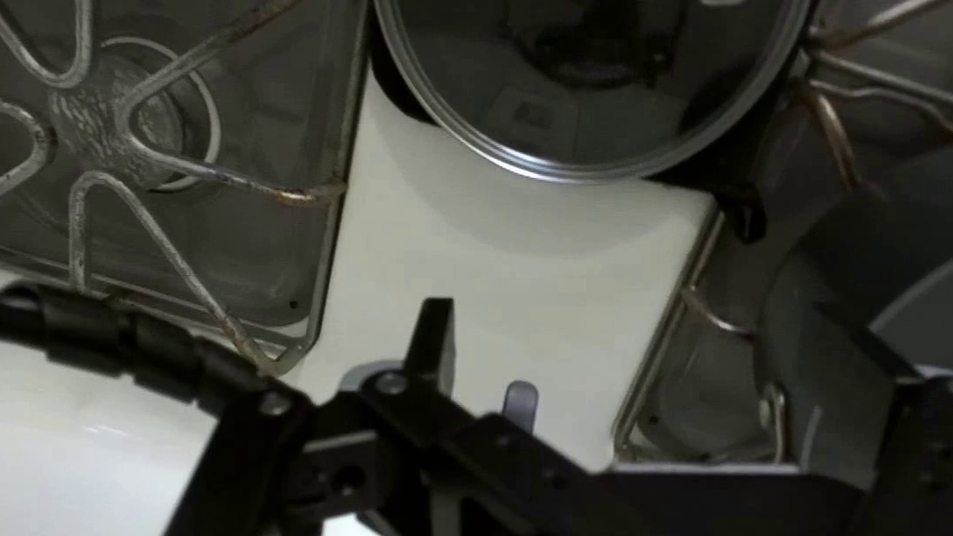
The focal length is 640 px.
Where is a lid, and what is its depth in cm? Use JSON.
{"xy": [585, 84], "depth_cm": 27.5}
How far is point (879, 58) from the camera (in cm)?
26.9
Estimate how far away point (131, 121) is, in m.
0.314
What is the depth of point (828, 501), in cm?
9.0
